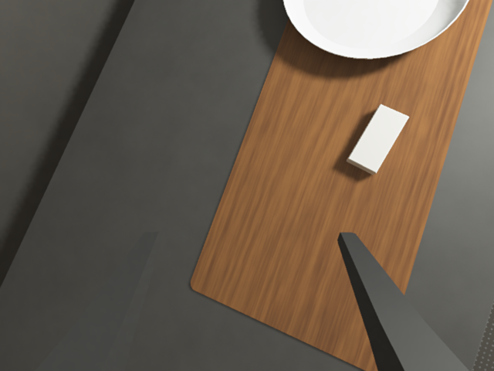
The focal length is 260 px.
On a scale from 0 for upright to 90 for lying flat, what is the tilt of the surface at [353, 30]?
around 90°

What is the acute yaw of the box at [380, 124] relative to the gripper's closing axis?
around 58°

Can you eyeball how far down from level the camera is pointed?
around 76°

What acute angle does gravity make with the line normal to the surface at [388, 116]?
around 0°

